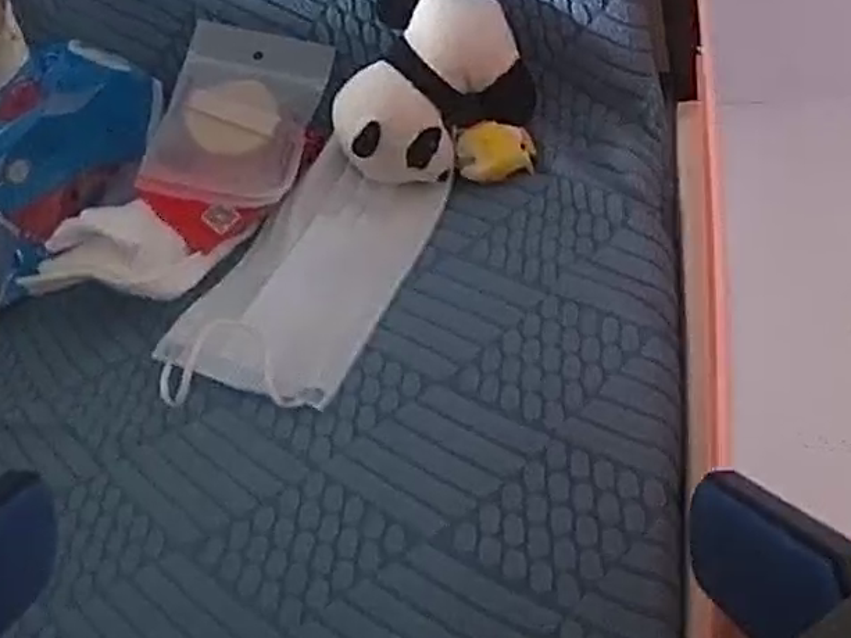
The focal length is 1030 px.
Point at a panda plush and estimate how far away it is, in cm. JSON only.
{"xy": [453, 76], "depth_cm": 48.2}
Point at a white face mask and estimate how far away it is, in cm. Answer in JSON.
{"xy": [283, 326], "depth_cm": 43.9}
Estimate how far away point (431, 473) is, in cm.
37.2
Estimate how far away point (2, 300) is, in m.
0.511
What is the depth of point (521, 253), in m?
0.442
